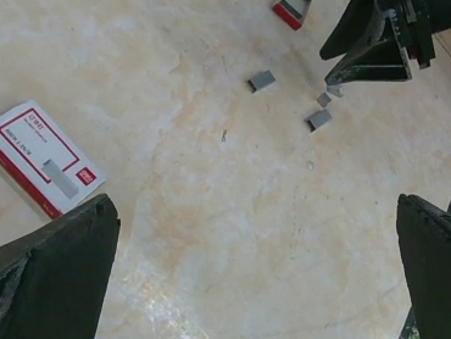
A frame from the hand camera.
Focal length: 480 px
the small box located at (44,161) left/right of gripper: left
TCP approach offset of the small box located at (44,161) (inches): 3.6
